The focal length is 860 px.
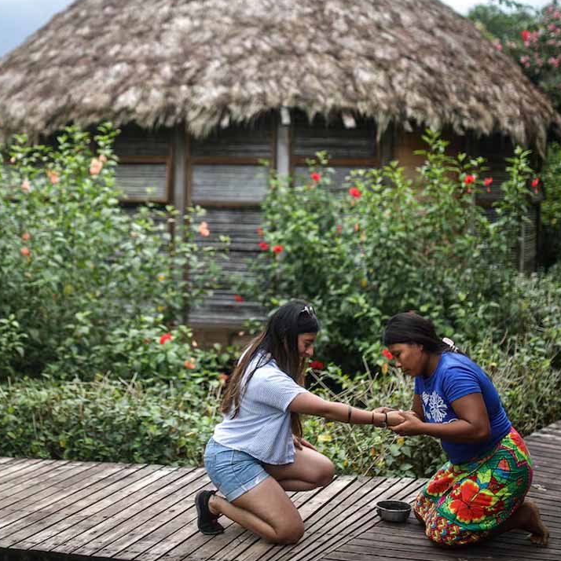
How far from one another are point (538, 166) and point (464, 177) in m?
5.20

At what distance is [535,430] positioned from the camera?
5.49m

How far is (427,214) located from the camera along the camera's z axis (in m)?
6.88

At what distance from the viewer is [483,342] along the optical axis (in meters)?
5.97

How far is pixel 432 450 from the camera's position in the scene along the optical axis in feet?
15.9

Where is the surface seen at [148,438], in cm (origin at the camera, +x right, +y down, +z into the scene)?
(-75, 90, 494)

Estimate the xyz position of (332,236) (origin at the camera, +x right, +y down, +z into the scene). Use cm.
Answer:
(45, -38, 736)

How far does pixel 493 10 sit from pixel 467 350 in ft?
48.7

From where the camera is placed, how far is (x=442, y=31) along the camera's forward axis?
33.3 ft

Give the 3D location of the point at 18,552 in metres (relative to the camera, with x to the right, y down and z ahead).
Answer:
(-1.08, 1.12, 3.58)

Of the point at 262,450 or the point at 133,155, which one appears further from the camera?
the point at 133,155

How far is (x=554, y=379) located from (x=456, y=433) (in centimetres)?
288

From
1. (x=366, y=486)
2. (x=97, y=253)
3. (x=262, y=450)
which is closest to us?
(x=262, y=450)

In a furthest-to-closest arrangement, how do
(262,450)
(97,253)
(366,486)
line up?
(97,253) > (366,486) > (262,450)

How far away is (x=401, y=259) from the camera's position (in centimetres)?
683

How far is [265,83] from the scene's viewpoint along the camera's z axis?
859 cm

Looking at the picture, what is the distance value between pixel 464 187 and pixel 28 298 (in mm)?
3649

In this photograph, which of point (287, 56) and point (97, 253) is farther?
point (287, 56)

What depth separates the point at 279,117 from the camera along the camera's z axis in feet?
29.4

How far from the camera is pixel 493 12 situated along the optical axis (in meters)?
20.0

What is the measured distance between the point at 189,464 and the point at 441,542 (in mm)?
1825

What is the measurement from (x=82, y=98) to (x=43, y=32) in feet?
7.96
